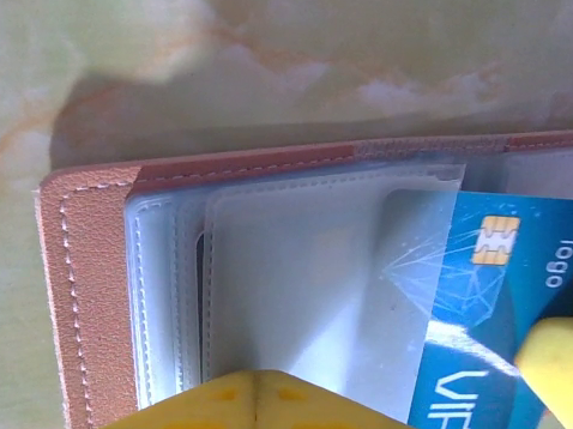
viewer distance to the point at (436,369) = 111 mm.
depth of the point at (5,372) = 77 mm.
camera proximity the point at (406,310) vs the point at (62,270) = The point at (62,270).
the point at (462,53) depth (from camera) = 105 mm.
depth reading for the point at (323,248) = 89 mm.
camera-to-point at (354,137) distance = 98 mm.
